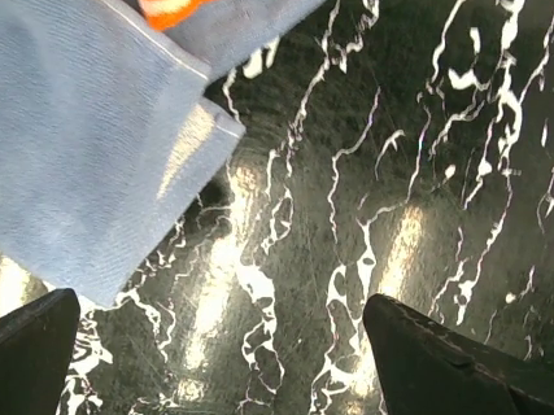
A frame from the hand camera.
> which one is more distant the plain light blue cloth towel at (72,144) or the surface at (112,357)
The surface at (112,357)
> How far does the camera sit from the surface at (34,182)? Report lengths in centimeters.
About 20.2cm
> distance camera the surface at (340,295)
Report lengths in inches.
About 11.1in
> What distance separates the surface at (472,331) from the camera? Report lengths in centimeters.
About 30.9cm
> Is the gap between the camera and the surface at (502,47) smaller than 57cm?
Yes
